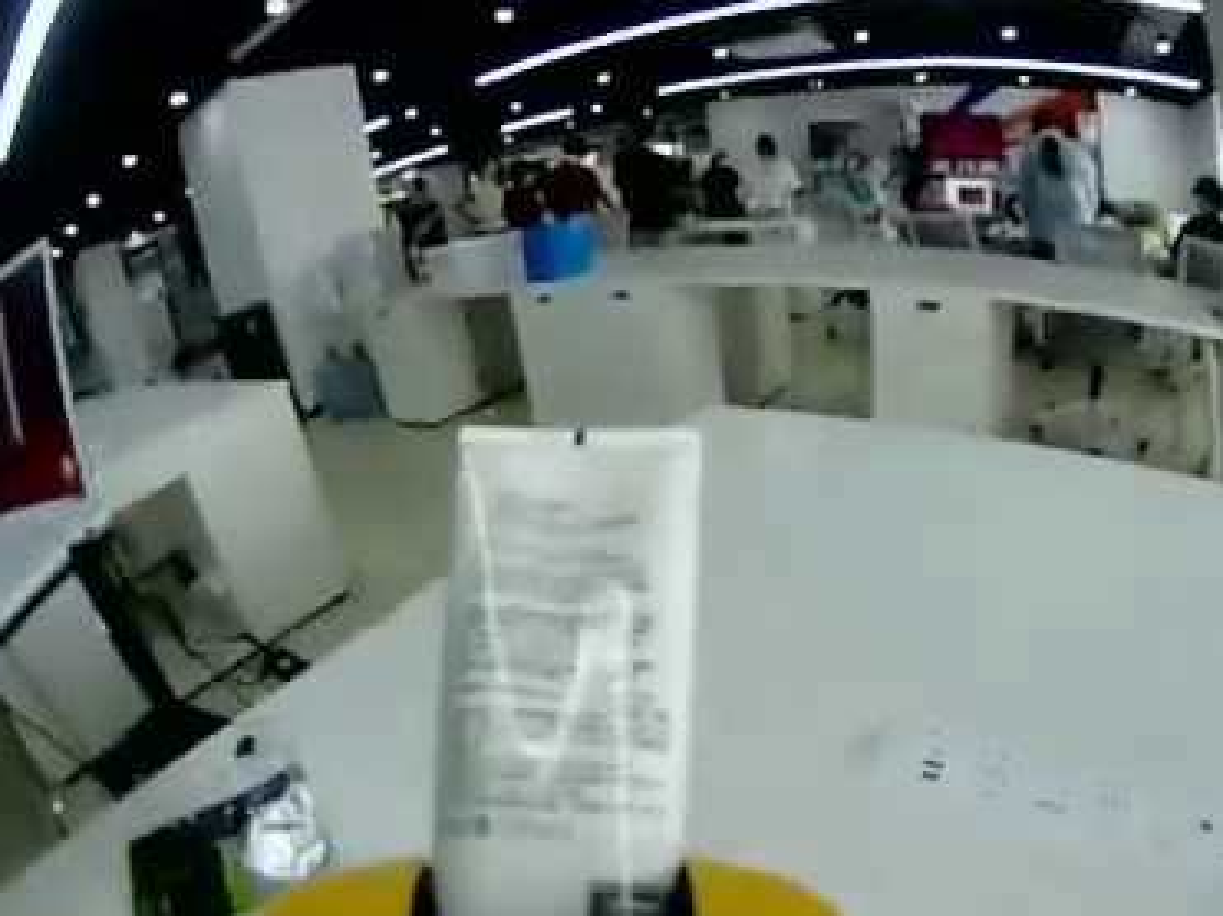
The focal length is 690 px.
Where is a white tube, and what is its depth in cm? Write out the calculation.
Pixel: (562, 759)
Endpoints: (443, 731), (687, 744)
Size in pixels = sqrt((687 - 443)^2 + (744 - 731)^2) = 244 px
True size: about 3.9 cm
Depth = focal length * true size / size in pixels = 690 * 3.9 / 244 = 11.0 cm
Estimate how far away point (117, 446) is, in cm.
173.8
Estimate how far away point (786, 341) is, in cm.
320.0
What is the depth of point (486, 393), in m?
3.93
